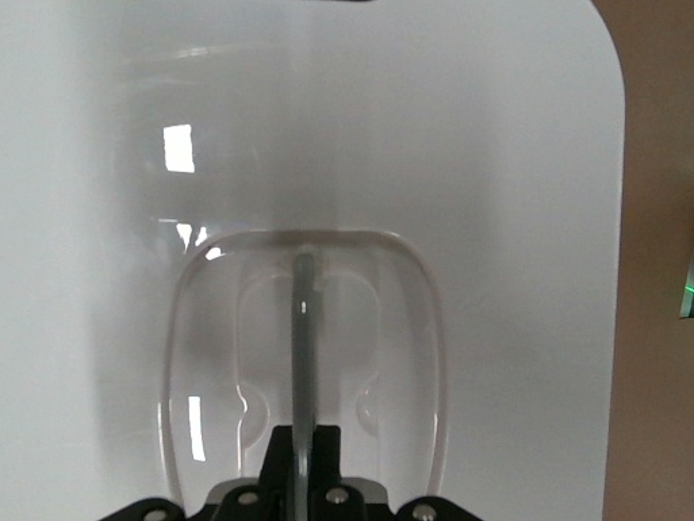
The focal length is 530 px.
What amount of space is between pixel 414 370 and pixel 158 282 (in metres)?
0.10

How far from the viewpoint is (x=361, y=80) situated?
0.19 metres

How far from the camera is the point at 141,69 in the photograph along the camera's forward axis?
0.589ft

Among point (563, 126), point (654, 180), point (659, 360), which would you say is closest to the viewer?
point (563, 126)

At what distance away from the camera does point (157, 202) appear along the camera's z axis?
18.7cm

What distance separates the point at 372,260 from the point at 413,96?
0.06 m

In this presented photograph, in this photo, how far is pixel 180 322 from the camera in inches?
7.63

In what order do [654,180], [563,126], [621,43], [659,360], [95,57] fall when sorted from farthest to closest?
[659,360]
[654,180]
[621,43]
[563,126]
[95,57]

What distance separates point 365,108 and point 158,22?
0.253 ft

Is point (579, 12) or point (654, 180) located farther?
point (654, 180)

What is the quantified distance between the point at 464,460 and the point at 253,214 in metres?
0.13

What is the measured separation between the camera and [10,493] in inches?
6.84

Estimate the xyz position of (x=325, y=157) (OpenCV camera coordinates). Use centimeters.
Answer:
(-0.8, -3.8, 19.2)

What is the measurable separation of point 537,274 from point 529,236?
0.02 meters

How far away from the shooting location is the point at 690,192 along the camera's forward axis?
554 mm

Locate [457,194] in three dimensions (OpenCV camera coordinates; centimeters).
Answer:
(4.2, -2.5, 20.0)

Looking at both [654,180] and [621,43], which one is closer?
[621,43]

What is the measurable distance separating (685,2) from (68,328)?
0.58 metres

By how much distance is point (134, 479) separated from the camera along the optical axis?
19.1cm

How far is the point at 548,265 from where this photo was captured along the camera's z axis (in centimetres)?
20.7

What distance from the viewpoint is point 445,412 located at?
212 millimetres

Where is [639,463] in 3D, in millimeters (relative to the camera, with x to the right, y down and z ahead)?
(351, 244, 632)

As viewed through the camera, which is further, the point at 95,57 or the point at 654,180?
the point at 654,180
